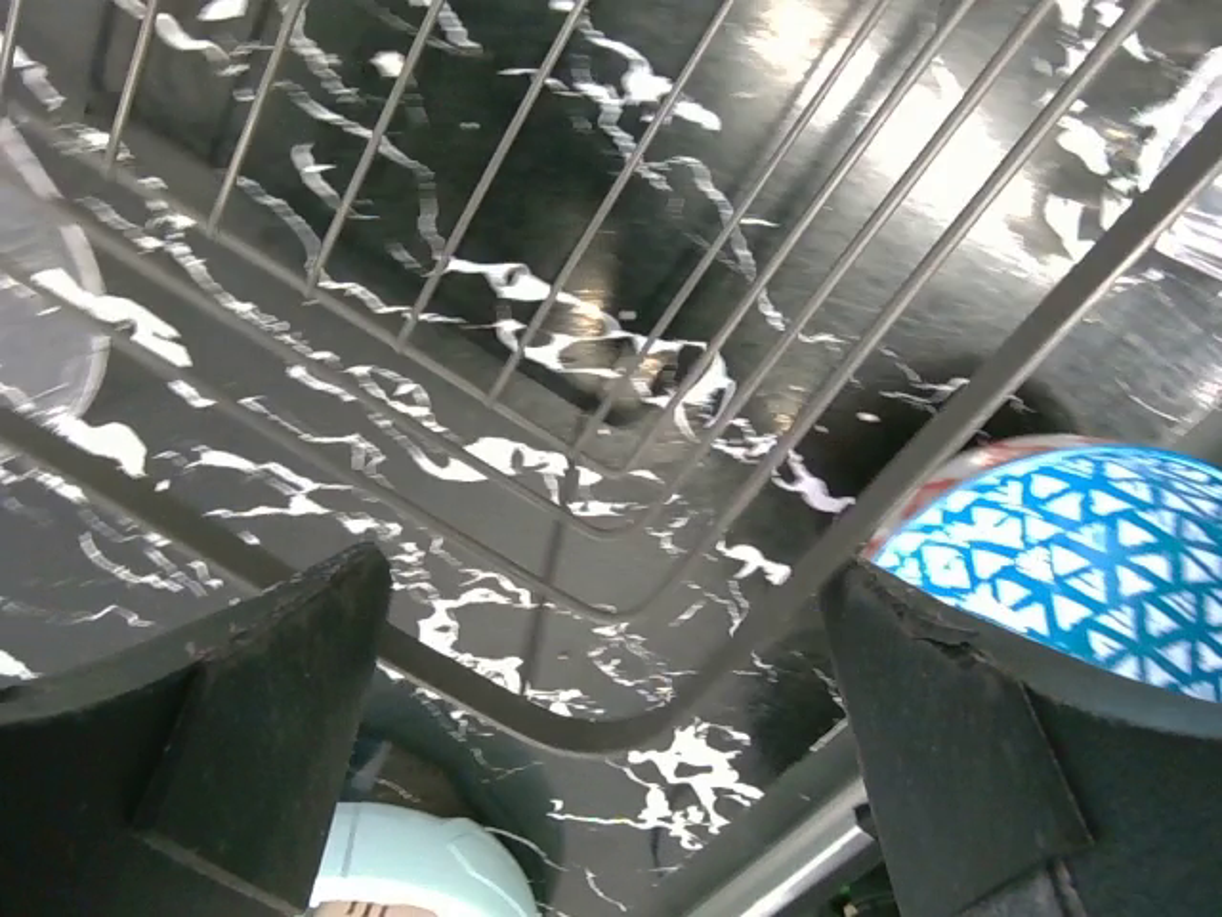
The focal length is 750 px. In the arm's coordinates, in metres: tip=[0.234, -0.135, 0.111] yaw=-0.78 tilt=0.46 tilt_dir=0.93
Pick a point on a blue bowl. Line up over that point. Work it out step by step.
Blue bowl: pixel (1070, 554)
Where the gripper would land: (630, 401)
Error right in the image ≈ 0.101 m
Error up in the image ≈ -0.004 m
Image right, in the arm's axes = (cos(yaw), sin(yaw)) = (cos(-0.78), sin(-0.78)) = (0.711, -0.703)
Image up, in the arm's axes = (-sin(yaw), cos(yaw)) = (0.703, 0.711)
Move = error right * image right + error up * image up = 0.101 * (0.711, -0.703) + (-0.004) * (0.703, 0.711) = (0.069, -0.074) m
Goal = tip + move = (0.234, -0.135) + (0.069, -0.074) = (0.303, -0.209) m
Length of the move = sqrt(0.069^2 + (-0.074)^2) = 0.101 m
Lined up to begin with (within 0.02 m)? 0.101 >= 0.02, so no
